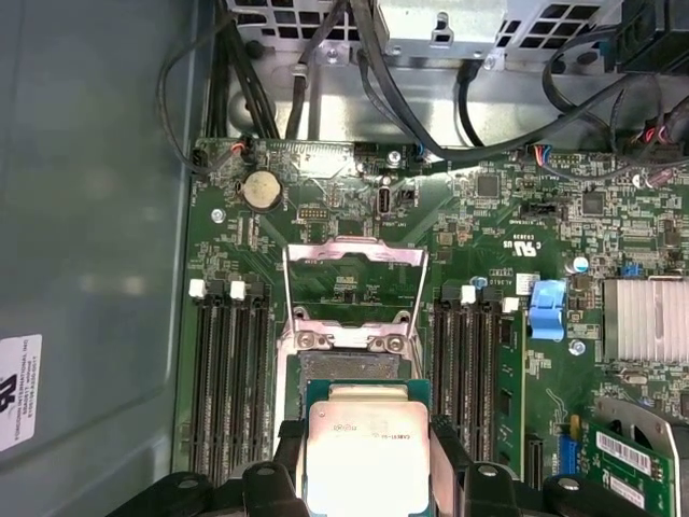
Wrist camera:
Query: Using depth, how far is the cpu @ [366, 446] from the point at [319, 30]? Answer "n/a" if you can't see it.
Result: It's about 8.3 inches.
